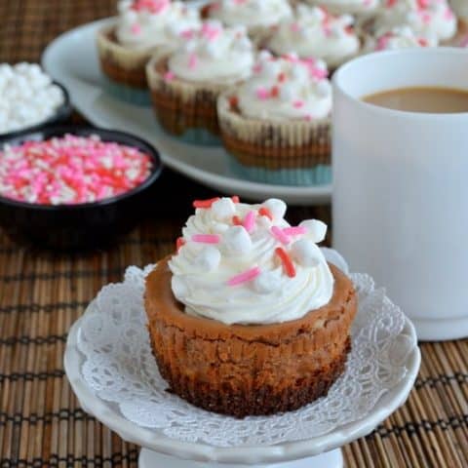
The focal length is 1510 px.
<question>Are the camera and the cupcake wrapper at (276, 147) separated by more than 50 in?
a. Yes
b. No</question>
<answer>b. No</answer>
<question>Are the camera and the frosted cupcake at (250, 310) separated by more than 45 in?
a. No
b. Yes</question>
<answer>a. No</answer>
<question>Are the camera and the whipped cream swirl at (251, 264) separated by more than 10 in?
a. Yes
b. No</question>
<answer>a. Yes</answer>
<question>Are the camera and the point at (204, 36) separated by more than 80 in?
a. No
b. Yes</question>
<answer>a. No</answer>
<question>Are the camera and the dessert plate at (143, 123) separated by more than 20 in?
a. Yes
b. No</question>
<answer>a. Yes</answer>
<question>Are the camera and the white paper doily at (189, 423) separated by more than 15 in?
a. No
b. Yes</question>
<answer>b. Yes</answer>
